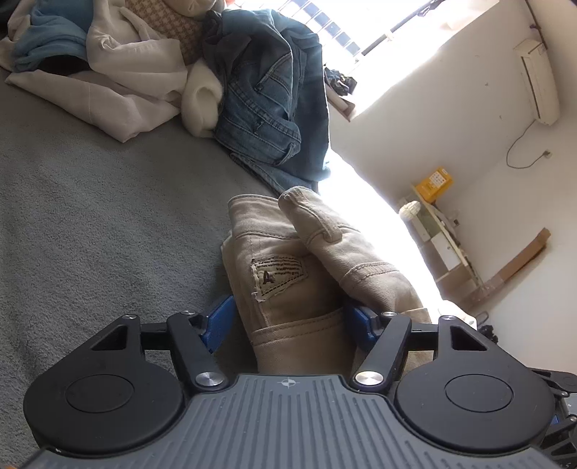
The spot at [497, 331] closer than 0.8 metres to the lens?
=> no
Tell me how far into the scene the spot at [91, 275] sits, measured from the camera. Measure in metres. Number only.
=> 0.13
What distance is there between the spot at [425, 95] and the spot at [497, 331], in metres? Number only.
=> 1.63
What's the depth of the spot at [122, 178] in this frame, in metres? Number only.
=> 0.20
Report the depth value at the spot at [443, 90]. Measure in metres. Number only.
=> 1.44
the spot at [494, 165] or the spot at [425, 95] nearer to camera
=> spot at [425, 95]
